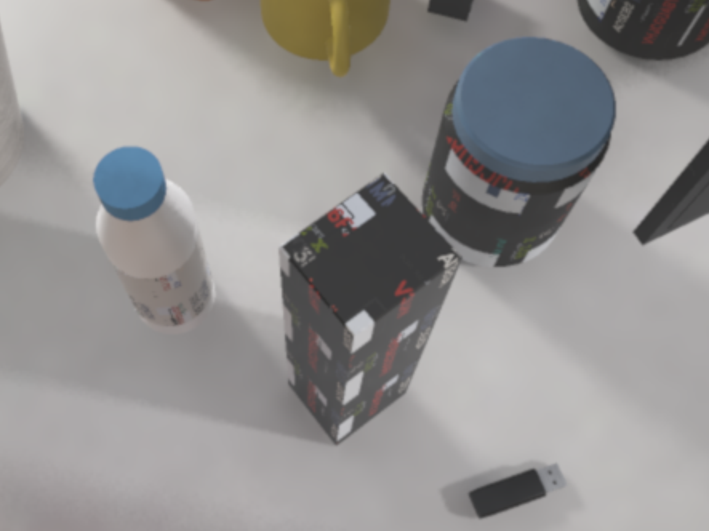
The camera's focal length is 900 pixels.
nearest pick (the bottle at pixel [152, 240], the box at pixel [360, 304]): box
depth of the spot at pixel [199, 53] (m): 0.576
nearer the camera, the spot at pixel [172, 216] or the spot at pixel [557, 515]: spot at pixel [172, 216]
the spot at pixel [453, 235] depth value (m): 0.507
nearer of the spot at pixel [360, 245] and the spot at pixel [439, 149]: spot at pixel [360, 245]
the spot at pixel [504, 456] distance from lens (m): 0.491
